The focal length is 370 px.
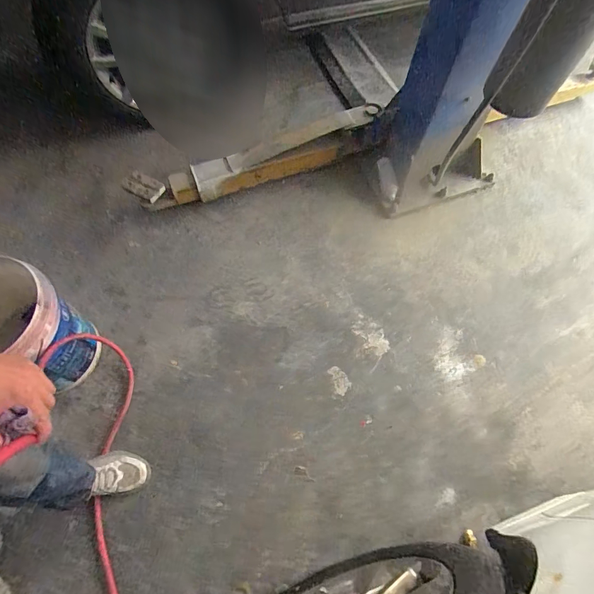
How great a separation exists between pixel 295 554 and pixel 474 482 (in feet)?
1.79

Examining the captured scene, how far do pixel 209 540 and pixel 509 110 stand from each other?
4.679 feet

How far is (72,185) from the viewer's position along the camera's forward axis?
145.8 cm

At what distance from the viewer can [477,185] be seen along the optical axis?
1.53 m

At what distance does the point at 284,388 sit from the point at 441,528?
58.1cm

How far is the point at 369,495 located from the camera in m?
1.08

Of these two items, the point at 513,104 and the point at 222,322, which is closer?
the point at 513,104

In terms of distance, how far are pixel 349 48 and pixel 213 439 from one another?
6.508ft

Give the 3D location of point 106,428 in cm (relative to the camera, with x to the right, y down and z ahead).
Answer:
(-57.5, 39.6, 111.3)

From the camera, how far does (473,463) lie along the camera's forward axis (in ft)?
3.58

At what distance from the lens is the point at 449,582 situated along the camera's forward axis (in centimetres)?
64.6

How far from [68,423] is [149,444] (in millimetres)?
248

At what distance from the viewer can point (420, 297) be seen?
136.2 centimetres

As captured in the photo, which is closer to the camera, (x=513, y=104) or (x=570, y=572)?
(x=570, y=572)

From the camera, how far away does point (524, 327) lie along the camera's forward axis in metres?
1.31

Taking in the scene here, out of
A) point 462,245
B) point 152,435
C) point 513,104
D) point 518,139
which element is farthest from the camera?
point 518,139

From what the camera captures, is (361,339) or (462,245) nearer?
(361,339)

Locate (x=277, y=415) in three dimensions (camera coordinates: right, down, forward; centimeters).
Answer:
(-5.9, 36.8, 114.2)

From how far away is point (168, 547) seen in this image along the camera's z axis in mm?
989

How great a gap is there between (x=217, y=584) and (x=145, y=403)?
0.53 metres

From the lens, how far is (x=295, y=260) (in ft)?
4.48

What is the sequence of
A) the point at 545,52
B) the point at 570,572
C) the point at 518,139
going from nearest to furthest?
the point at 570,572, the point at 545,52, the point at 518,139

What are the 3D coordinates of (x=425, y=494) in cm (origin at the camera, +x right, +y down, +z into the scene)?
(37.2, 57.3, 106.9)
